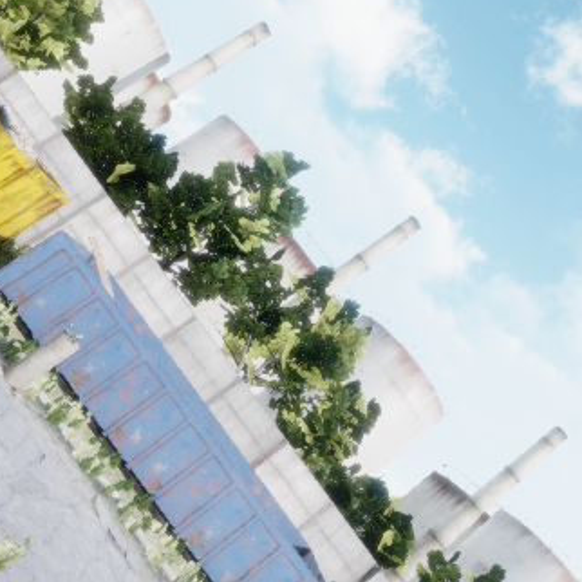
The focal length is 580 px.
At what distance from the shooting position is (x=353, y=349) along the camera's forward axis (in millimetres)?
25262

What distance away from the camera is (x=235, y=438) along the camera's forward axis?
70.6ft

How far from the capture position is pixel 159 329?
2183 cm

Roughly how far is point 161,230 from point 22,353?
11.9 m

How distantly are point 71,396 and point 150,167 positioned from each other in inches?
615

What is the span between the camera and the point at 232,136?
178 ft

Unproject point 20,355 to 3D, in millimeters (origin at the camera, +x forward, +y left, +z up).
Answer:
(12599, 5806, -1374)

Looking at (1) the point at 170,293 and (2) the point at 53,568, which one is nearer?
(2) the point at 53,568

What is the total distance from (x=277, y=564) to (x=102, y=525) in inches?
207

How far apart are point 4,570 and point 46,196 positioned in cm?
1321

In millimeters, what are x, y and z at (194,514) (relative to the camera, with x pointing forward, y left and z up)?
(14433, 2403, -5547)

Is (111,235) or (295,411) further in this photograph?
(295,411)

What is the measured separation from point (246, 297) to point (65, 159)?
9201 millimetres

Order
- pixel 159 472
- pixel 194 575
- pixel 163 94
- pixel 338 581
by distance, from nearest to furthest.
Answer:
1. pixel 194 575
2. pixel 159 472
3. pixel 338 581
4. pixel 163 94

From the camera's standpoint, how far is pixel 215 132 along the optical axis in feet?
180

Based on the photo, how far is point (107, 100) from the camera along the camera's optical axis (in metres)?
26.1

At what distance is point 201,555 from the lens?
47.2 feet

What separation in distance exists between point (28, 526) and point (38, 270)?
7895 millimetres

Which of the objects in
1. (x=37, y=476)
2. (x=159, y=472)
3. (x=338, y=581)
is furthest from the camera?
(x=338, y=581)

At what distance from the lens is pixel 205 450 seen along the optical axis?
48.2 ft

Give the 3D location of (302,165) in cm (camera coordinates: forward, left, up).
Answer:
(2628, -54, 571)

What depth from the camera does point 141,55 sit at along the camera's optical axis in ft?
192
